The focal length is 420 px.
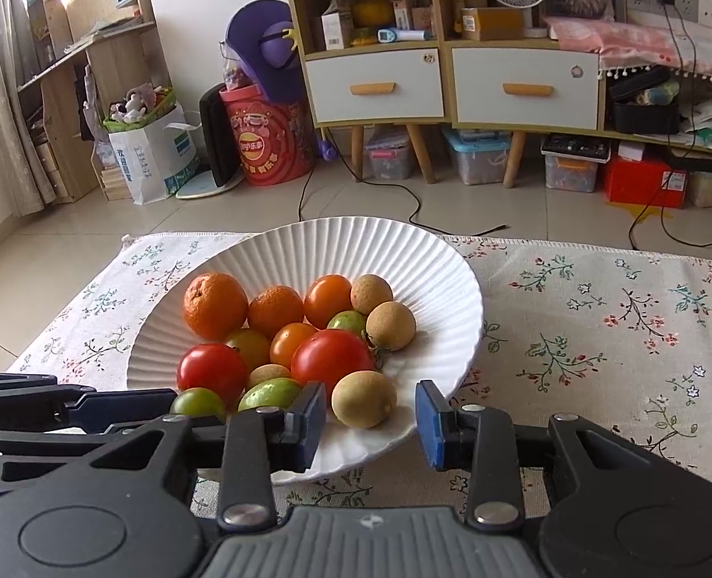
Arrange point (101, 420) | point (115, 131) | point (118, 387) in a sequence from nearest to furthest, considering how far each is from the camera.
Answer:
point (101, 420), point (118, 387), point (115, 131)

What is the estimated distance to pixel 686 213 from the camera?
84.7 centimetres

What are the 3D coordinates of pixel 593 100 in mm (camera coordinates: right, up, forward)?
(554, 446, 812)

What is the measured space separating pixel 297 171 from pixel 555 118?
80.2 centimetres

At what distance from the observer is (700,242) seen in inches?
29.81

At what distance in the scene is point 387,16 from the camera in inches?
38.98

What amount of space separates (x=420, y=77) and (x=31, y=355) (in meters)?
0.97

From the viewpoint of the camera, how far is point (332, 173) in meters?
1.30

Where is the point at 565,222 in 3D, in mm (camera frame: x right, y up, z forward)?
(491, 157, 907)

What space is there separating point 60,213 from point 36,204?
16.4cm

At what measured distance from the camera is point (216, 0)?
117.4 centimetres

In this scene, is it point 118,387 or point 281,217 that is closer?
point 118,387

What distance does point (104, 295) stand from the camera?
374 millimetres

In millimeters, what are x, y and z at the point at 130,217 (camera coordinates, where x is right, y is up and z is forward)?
(-838, 265, 1406)

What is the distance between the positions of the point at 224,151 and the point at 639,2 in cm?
136.0

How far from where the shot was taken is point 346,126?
45.90 inches

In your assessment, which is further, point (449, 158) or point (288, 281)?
point (449, 158)

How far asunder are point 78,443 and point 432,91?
1.04 metres

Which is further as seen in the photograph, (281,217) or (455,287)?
(281,217)

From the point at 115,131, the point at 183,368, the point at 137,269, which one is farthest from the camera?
the point at 115,131

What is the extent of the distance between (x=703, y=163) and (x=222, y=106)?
1406mm

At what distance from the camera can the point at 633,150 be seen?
857 millimetres

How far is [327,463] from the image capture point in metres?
0.16
